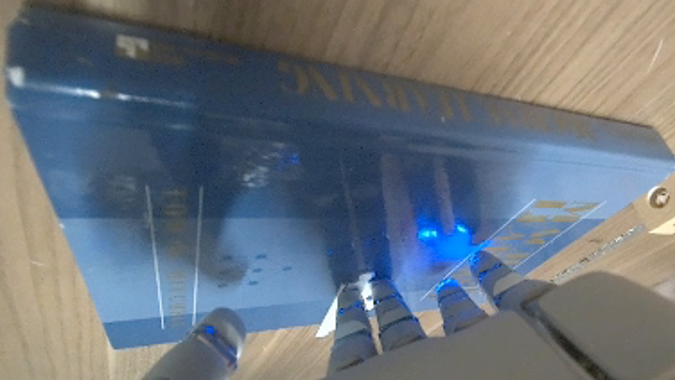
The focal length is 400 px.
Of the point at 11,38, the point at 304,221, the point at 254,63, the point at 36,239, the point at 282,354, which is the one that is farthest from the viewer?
the point at 282,354

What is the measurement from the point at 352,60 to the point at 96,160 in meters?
0.059

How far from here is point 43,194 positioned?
0.420 ft

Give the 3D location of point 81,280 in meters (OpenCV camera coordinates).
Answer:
(-0.095, 0.033, 0.167)

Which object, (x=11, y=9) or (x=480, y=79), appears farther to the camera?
(x=480, y=79)

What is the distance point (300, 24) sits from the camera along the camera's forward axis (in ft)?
0.319

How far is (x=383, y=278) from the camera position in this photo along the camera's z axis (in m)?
0.146

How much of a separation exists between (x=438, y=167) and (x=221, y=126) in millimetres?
57

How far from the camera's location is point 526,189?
12.8cm

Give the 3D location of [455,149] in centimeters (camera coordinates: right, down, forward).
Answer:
(3.3, -1.0, 10.8)

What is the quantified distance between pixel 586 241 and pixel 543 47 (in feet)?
0.494

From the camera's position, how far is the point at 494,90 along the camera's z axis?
0.122 m

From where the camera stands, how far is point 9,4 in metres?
0.088

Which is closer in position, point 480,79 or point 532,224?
point 480,79

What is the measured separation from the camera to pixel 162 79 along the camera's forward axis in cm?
8.1

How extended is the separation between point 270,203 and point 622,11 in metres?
0.108

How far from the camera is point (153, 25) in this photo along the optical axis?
0.307ft

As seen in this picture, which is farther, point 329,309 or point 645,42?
point 329,309

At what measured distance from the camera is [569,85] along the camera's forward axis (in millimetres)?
125

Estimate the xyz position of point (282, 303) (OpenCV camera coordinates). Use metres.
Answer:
(-0.019, 0.039, 0.150)

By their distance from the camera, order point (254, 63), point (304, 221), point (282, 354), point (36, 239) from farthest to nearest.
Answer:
point (282, 354), point (36, 239), point (304, 221), point (254, 63)

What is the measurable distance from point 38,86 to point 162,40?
26 mm
